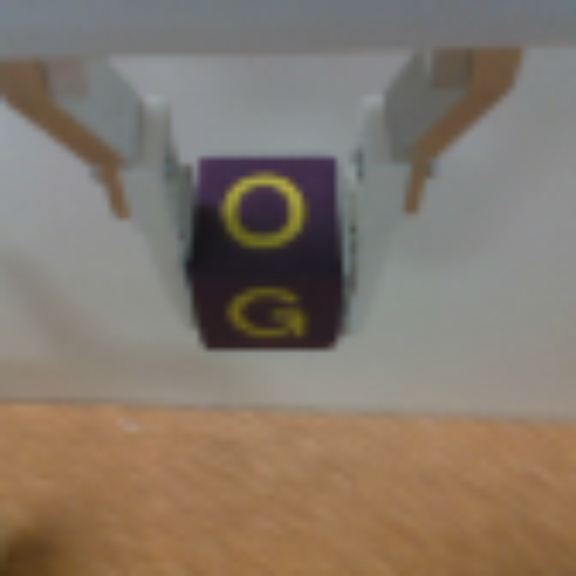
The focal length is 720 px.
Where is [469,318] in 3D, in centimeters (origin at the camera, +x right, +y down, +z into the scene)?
(8.4, 1.4, 34.9)

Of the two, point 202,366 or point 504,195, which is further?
point 202,366

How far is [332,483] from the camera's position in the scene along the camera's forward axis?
379mm

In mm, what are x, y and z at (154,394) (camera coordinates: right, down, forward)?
(-81, 61, 415)

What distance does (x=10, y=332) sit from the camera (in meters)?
0.393

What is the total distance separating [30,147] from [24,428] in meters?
0.184

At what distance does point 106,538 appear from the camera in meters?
0.374

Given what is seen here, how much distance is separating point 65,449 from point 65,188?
16.3 cm

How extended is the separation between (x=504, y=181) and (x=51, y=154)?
192 millimetres

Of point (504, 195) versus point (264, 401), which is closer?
point (504, 195)

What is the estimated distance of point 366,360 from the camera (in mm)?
376

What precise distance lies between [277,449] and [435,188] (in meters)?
0.174

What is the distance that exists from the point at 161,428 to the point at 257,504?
2.92 inches

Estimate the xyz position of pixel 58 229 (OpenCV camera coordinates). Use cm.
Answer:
(-11.1, -2.8, 34.0)

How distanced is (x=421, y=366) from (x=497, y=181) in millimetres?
116

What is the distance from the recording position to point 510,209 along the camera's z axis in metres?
0.305

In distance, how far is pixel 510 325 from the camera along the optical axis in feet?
1.145

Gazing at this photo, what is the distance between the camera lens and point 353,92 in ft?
0.942

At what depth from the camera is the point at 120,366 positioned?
15.87 inches

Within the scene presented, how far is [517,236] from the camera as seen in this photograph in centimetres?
31.4
